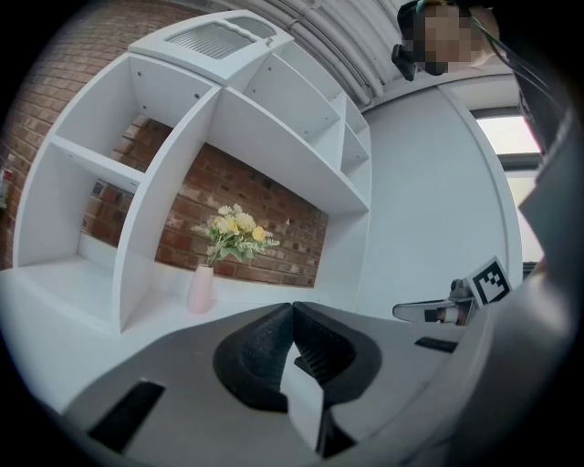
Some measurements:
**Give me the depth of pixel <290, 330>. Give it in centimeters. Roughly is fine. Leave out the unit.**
10

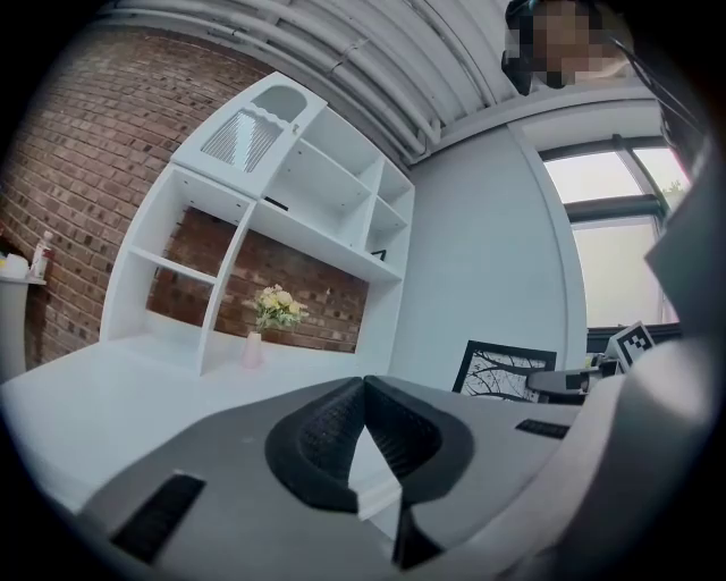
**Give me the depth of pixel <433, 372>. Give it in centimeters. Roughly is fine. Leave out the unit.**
86

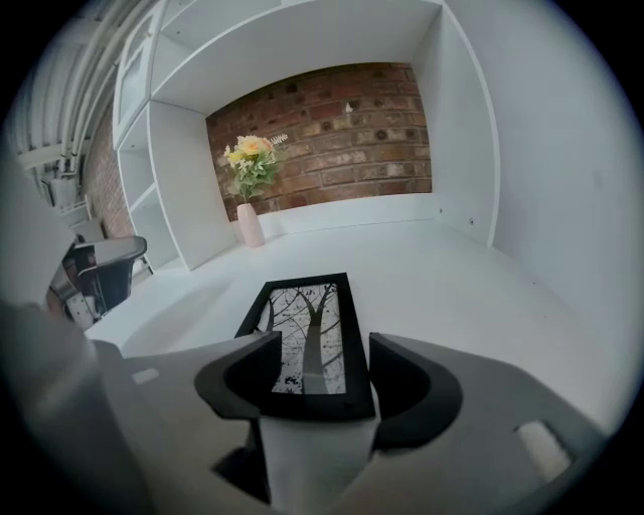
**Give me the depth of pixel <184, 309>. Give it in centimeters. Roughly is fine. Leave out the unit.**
19

